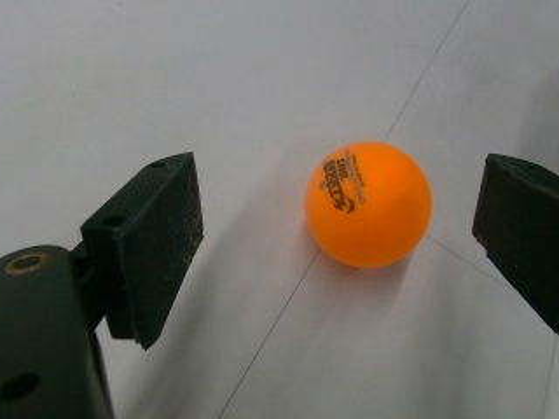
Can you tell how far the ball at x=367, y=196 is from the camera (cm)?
It's roughly 10.5 cm from the lens.
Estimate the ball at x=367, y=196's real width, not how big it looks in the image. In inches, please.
About 1.5 in.
